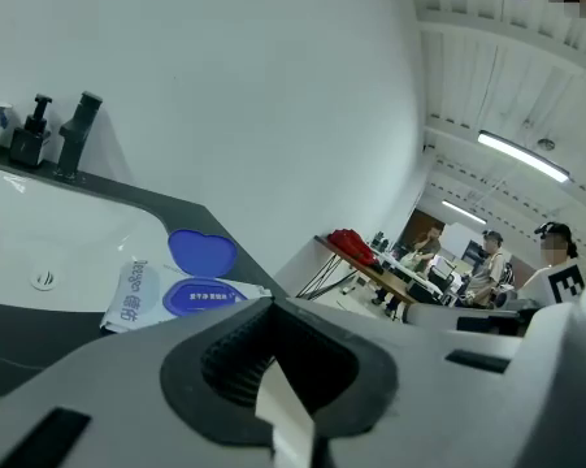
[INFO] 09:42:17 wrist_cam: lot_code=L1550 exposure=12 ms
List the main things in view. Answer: There is a white basin, a dark countertop, a tap, a pump bottle, a wipes packet with a blue lid, a cluttered table with something red on it, several people, ceiling lights and part of the gripper.
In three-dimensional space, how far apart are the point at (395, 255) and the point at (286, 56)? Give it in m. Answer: 3.101 m
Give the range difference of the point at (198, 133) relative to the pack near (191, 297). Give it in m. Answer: 0.254 m
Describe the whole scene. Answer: A tilted wide-angle view shows a white basin set in a dark countertop against a plain white wall, with a packet of wipes near its edge. Parts of the gripper fill the bottom of the view. On the right, several people are in a room with a cluttered table and ceiling lights.
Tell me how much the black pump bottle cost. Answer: Can't tell from the photo.
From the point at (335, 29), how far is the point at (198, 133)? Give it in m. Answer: 0.769 m
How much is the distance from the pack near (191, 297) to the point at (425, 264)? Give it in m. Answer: 3.538 m
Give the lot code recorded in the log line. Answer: The lot code is L1550.
